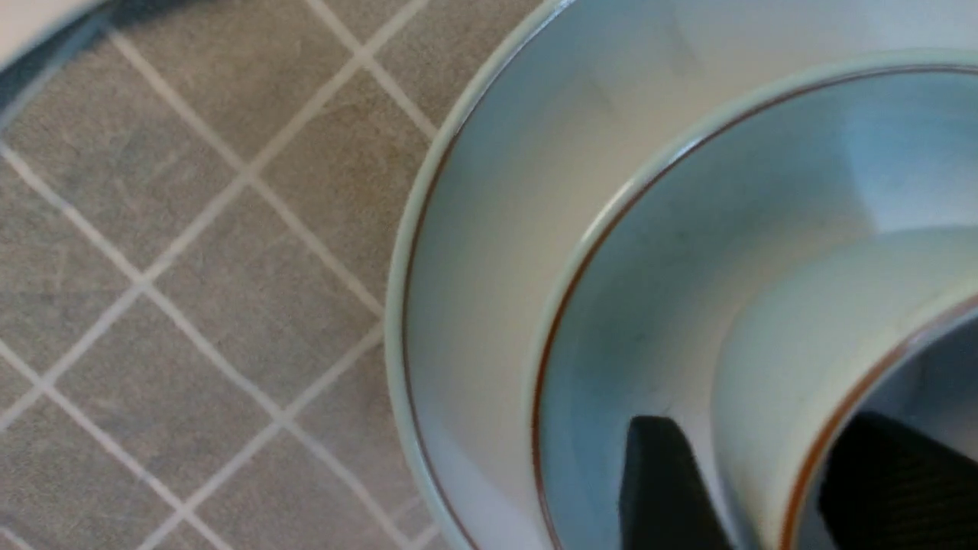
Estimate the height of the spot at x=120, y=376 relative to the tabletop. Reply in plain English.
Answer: Its height is 0.0 centimeters.
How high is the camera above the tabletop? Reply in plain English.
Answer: The camera is at 16.7 centimeters.
